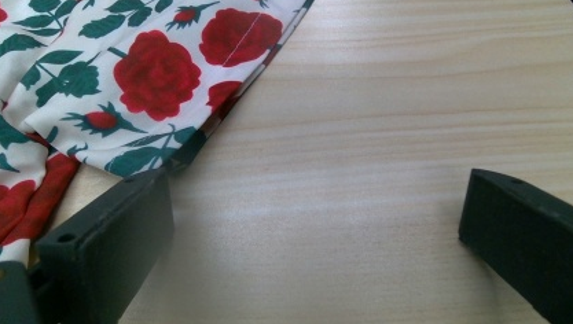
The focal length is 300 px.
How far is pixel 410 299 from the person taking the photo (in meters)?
0.09

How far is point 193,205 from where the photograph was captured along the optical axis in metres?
0.10

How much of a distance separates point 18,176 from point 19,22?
3.42 inches

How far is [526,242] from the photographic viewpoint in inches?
2.60

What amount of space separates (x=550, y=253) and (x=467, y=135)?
0.203 ft

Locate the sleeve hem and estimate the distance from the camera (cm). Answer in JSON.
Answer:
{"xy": [188, 143], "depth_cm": 10.9}

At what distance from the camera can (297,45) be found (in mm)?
135

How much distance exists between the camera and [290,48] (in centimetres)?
13.4

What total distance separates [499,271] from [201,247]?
8.3cm

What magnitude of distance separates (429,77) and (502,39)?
0.05 m

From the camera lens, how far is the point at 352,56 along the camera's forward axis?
0.13 m

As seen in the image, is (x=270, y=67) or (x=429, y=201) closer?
(x=429, y=201)

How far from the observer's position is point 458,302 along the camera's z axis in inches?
3.45

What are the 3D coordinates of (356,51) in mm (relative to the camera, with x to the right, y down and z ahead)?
(31, -50, 133)

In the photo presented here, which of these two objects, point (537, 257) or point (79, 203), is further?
point (79, 203)

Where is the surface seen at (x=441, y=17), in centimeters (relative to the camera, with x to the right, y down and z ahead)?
(7.6, -7.1, 14.3)

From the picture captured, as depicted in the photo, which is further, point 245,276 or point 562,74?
point 562,74

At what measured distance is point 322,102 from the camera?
0.396 ft
